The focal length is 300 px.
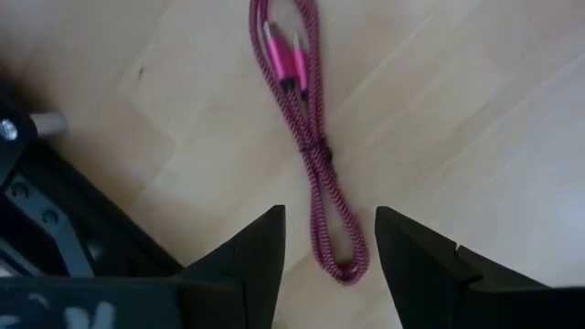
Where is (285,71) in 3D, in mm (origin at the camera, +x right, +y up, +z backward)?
(-4, 41, -127)

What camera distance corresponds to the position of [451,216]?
144 millimetres

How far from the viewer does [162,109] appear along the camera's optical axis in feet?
0.488

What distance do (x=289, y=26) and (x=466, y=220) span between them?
0.124 meters

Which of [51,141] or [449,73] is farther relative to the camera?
[51,141]

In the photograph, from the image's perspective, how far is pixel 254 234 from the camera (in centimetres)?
8.2

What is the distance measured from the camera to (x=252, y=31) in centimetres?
12.9

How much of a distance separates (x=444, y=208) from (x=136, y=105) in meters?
0.162

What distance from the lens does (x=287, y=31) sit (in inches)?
5.17

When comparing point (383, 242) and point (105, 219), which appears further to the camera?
point (105, 219)

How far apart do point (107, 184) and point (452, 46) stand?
0.186m

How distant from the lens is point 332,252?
151 millimetres

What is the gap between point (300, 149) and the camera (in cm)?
13.7

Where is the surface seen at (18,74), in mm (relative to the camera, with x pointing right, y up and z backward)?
(-145, 49, -154)

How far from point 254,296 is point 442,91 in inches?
4.51

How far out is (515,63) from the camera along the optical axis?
0.403 feet

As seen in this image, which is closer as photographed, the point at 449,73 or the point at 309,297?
the point at 449,73

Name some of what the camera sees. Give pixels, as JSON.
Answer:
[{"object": "pink-red cord", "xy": [306, 120]}]
